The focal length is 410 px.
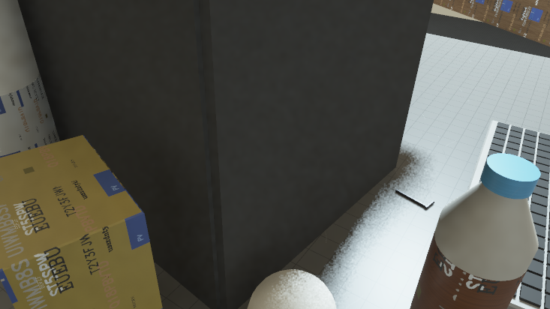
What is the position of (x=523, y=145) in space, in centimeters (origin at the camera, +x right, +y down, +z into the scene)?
(34.1, -1.3, 55.6)

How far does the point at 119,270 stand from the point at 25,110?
0.644 ft

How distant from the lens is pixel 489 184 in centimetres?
24.5

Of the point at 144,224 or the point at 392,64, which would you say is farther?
the point at 392,64

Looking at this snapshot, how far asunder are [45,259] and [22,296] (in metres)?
0.020

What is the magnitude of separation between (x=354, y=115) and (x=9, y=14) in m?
0.286

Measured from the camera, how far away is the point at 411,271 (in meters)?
0.385

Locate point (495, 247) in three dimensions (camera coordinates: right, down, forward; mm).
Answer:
(134, 57, 246)

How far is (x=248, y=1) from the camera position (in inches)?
8.85

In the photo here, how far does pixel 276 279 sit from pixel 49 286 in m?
0.147

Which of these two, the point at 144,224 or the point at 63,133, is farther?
the point at 63,133

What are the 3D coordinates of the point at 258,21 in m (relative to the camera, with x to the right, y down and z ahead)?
(-0.009, -0.076, 0.236)

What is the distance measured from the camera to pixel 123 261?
219 mm

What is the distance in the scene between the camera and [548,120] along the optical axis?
65.8 cm

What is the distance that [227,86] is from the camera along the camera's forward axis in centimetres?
23.7

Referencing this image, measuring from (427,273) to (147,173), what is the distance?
0.728ft

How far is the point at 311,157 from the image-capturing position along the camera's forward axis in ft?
1.137

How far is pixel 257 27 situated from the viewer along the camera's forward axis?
238 millimetres

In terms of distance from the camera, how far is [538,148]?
0.548 meters

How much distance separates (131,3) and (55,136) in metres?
0.196
